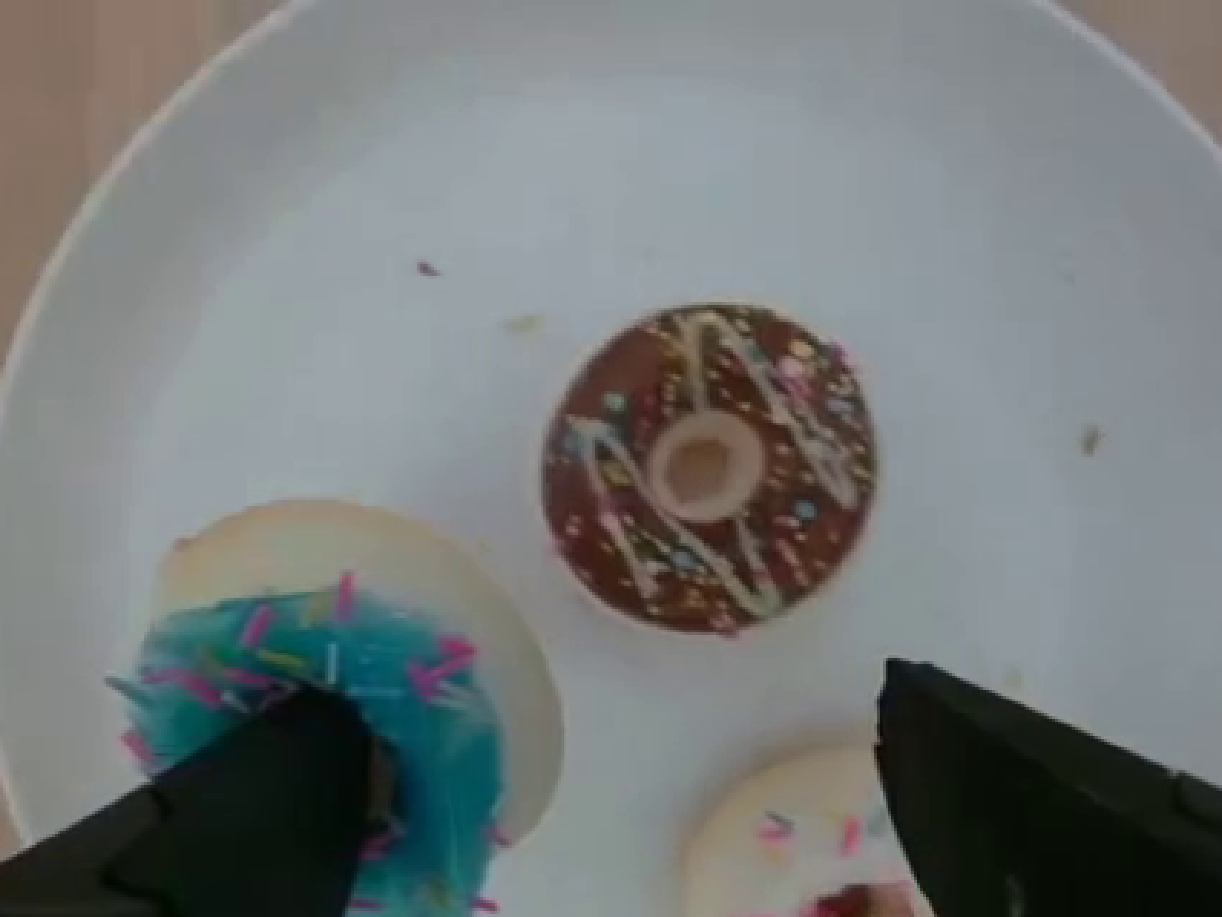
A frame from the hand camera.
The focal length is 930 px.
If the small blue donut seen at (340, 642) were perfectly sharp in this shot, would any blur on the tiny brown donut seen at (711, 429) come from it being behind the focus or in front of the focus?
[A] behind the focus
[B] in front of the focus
A

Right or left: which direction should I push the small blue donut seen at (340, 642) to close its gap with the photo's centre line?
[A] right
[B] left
A

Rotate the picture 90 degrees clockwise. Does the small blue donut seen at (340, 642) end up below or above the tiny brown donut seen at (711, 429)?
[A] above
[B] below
A

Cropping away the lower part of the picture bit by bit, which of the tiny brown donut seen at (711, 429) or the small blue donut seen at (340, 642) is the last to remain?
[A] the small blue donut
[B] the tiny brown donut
B

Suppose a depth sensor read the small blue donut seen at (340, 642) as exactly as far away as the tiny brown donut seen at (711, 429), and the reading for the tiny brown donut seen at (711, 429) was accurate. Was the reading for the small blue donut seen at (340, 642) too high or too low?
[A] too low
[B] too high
B

